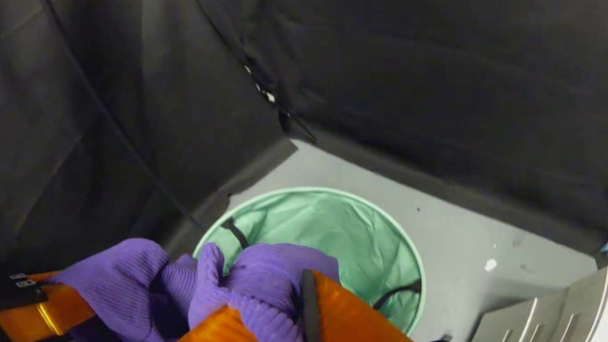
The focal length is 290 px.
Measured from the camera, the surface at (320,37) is 73 cm away.
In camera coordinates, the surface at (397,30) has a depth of 59 cm.
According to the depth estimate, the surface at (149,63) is 73 cm from the camera.
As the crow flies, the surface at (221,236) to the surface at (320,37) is 64 cm.
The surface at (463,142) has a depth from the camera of 75 cm.
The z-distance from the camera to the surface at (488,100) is 60 cm.
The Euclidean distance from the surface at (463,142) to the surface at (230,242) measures 70 cm.
